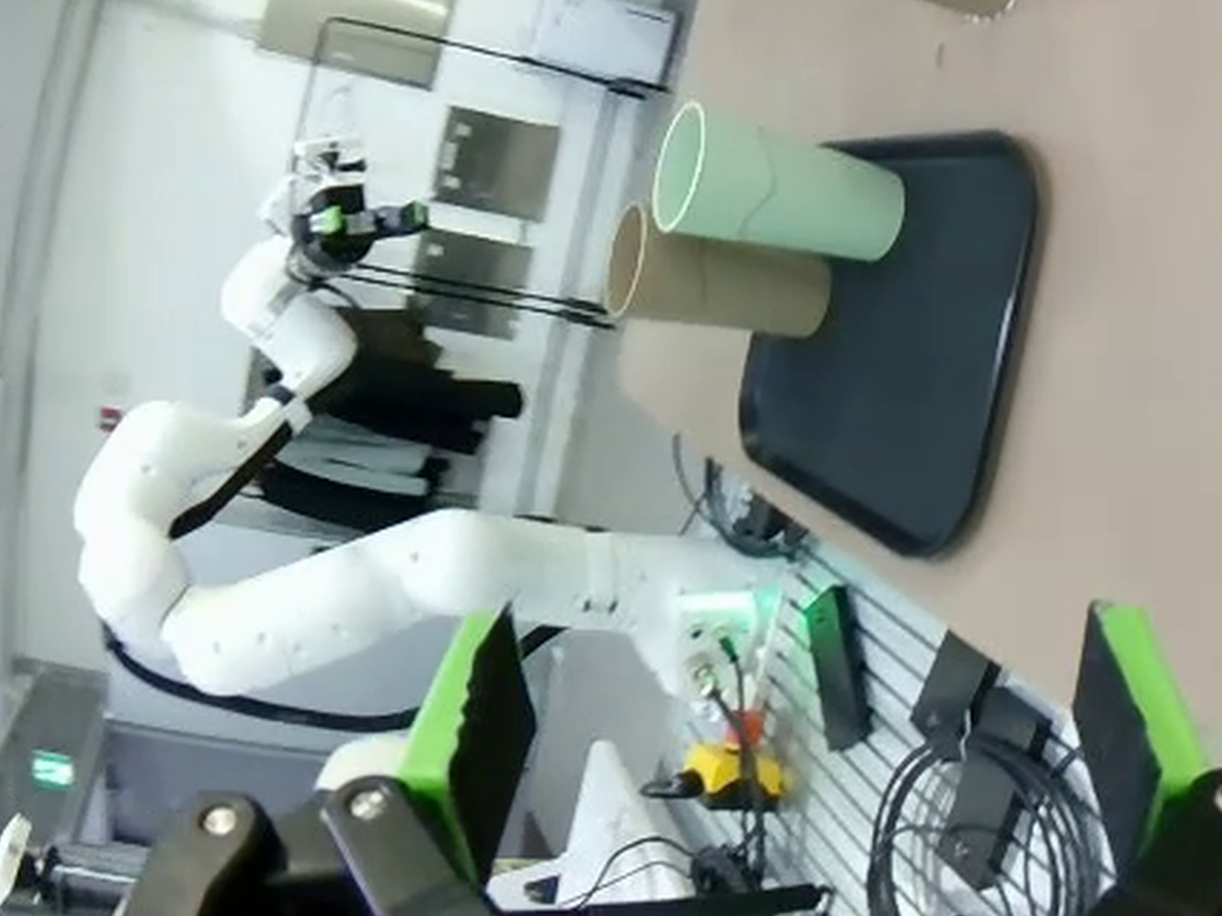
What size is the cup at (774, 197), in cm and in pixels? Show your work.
Physical size ≈ 17.3 cm
Edges: (658, 159), (894, 238)
Size in pixels = √((894 - 658)² + (238 - 159)²) = 249 px
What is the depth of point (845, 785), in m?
0.902
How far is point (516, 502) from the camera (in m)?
4.677
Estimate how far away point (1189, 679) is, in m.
0.415
